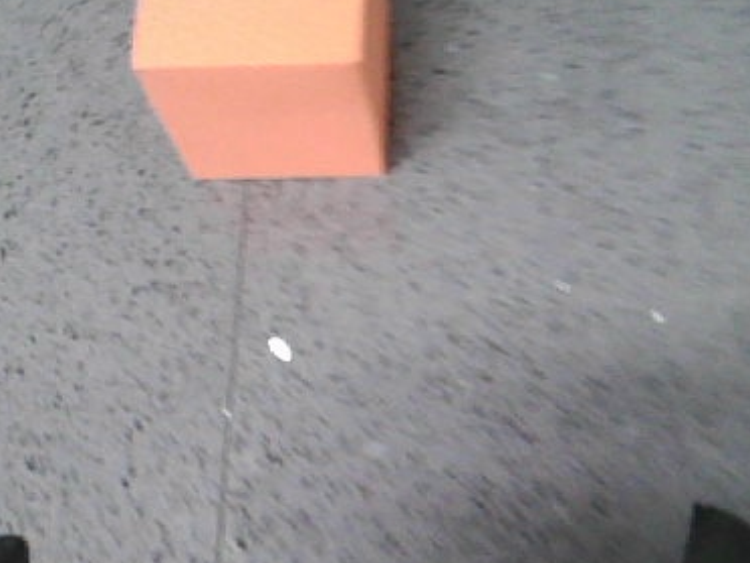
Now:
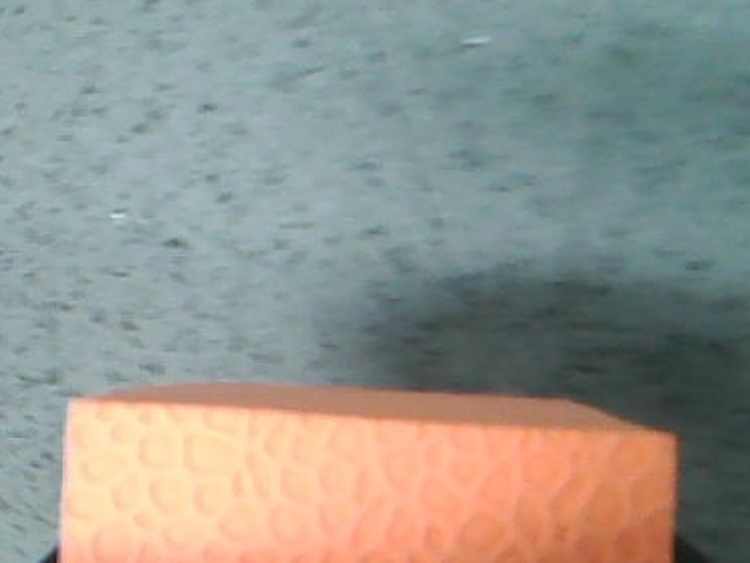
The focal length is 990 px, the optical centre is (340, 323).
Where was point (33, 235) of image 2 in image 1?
out of view
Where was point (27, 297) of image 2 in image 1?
out of view
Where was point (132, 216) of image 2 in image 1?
out of view
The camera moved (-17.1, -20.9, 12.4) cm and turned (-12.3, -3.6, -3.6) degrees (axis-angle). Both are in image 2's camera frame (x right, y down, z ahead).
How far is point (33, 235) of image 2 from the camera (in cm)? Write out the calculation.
Match in image 1: out of view, so can't triangulate
Depth ≈ 22.7 cm
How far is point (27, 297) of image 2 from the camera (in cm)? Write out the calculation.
Match in image 1: out of view, so can't triangulate
Depth ≈ 22.5 cm
